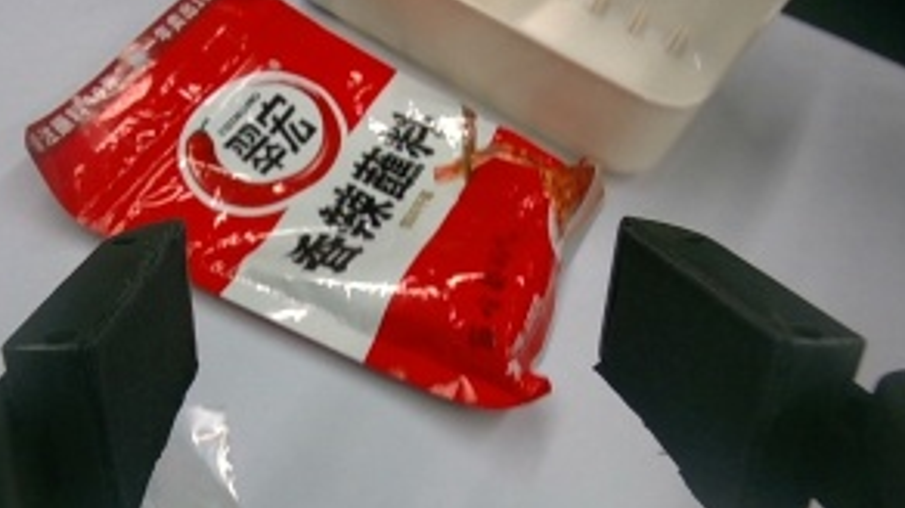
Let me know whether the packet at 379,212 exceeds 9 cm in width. Yes.
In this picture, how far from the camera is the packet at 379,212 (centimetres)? 27.9 cm.
